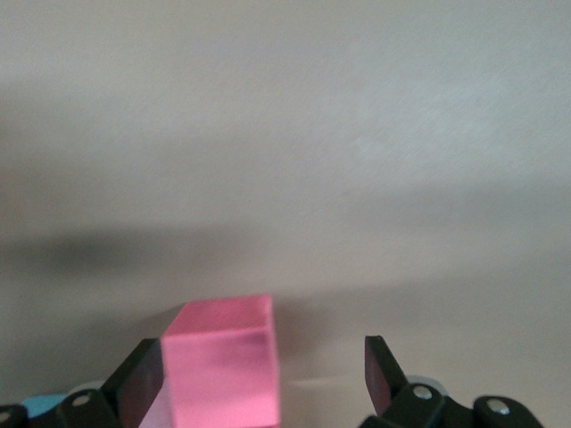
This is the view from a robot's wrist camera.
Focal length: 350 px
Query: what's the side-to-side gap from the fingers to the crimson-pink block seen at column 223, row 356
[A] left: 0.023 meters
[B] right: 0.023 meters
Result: A
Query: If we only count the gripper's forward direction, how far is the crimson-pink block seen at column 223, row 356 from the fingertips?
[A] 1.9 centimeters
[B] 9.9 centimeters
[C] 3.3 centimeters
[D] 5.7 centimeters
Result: A
